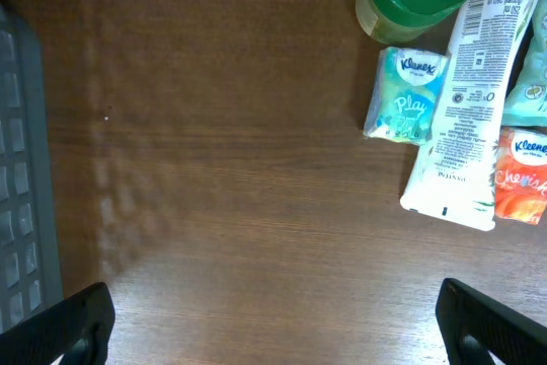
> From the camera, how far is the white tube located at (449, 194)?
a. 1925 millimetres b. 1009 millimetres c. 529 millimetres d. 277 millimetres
d
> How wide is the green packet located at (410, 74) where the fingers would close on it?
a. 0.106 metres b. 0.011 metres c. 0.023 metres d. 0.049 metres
d
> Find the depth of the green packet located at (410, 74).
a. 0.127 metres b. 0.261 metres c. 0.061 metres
b
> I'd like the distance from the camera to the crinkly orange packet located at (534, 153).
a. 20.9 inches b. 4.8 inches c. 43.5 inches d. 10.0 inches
d
